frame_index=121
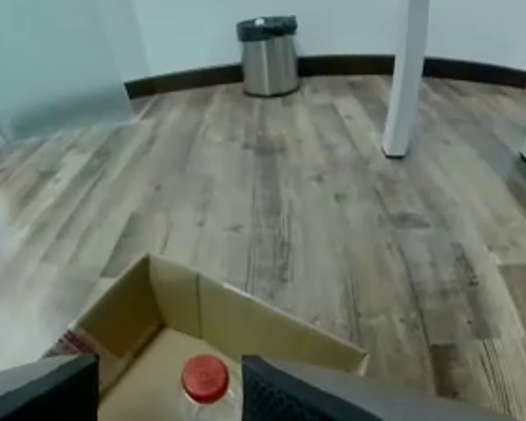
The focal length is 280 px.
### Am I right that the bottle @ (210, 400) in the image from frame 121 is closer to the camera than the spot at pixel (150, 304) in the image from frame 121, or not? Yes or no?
yes

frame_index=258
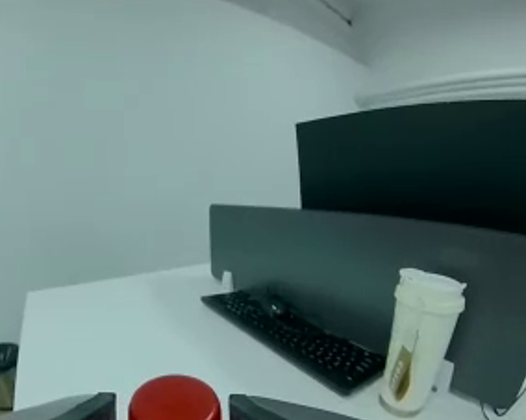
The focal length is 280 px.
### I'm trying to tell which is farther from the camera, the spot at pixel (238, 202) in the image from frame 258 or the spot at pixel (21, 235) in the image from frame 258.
the spot at pixel (238, 202) in the image from frame 258

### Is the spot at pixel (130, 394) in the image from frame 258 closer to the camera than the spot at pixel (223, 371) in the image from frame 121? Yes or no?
no

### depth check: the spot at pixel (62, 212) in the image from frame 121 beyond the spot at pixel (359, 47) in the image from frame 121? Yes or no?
no

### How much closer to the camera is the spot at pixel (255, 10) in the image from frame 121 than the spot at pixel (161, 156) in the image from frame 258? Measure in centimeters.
48.9 cm

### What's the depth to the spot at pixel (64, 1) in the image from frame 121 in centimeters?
80.9 cm

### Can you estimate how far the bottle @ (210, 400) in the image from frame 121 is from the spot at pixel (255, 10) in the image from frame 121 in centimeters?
139.8 cm

